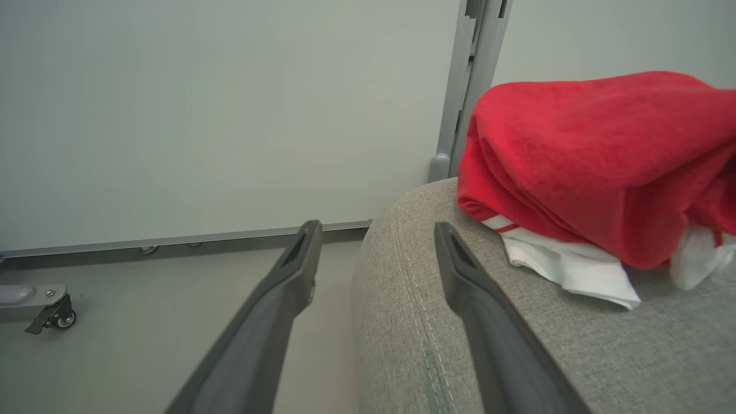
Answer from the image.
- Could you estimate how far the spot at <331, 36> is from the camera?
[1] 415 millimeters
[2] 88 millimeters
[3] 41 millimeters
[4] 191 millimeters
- 1
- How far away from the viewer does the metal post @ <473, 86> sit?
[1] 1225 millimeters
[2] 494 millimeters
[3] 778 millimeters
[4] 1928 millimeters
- 2
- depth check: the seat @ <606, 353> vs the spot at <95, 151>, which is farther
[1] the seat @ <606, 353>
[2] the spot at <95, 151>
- 2
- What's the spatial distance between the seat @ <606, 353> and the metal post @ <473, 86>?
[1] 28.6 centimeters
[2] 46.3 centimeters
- 2
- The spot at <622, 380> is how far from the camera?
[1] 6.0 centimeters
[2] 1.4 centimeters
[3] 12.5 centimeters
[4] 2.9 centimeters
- 3
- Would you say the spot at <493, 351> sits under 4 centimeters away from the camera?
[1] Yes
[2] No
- 2
